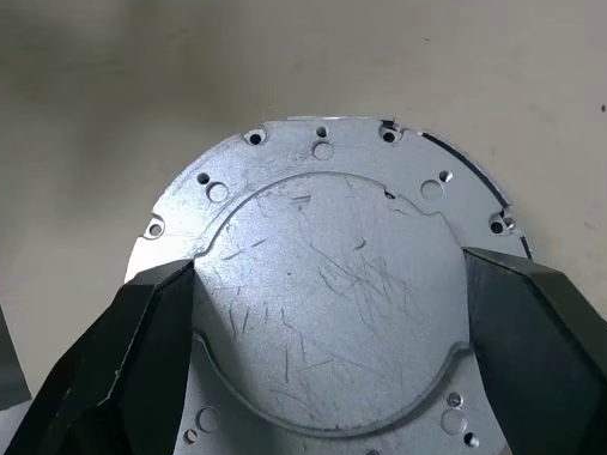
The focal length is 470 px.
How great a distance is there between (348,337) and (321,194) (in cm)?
3.0

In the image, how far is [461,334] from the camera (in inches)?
3.80

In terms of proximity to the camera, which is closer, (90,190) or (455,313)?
(455,313)

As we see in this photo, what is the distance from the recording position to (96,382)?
0.198ft

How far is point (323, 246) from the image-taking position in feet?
0.33

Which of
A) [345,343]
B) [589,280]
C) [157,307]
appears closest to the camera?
[157,307]

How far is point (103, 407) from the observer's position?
2.29 inches

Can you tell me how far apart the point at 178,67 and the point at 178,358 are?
0.326 ft

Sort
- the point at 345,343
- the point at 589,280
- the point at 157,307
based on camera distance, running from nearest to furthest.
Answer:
the point at 157,307 → the point at 345,343 → the point at 589,280

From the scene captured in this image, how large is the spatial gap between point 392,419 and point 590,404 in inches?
1.47

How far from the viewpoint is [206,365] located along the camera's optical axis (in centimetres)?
9.5

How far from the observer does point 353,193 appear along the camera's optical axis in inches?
4.04

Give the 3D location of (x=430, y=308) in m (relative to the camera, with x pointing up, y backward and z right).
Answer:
(-0.016, -0.098, 0.026)

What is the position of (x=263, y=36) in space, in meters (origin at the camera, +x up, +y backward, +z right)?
(0.061, -0.150, -0.013)

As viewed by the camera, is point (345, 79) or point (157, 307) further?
point (345, 79)

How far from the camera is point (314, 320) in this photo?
0.317 feet

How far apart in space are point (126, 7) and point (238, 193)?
0.326ft

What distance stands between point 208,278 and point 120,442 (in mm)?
42

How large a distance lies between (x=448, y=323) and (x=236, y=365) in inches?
1.70

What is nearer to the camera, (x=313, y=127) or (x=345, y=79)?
(x=313, y=127)

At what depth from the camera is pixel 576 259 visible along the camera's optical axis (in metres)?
0.13

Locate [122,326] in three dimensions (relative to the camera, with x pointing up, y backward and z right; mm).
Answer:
(-15, -69, -27)

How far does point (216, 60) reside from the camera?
5.86 inches
